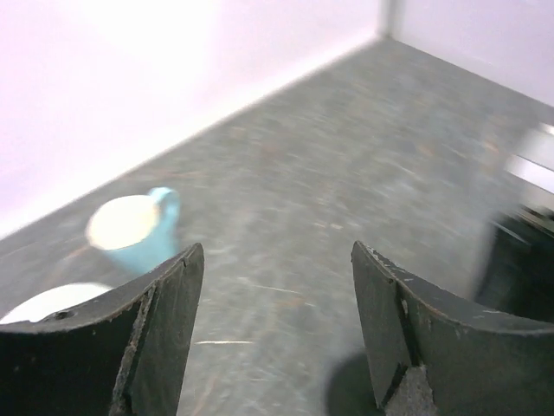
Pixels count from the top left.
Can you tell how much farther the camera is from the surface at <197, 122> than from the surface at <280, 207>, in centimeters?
14.8 centimetres
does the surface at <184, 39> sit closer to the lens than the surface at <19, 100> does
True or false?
False
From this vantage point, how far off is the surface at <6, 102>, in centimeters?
49.5 centimetres
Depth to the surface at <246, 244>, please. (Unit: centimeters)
51.8 centimetres
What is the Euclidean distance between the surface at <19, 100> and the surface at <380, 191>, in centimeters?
57.3 centimetres
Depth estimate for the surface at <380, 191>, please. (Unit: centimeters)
55.7 centimetres
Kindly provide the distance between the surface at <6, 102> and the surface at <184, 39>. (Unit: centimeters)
29.3 centimetres
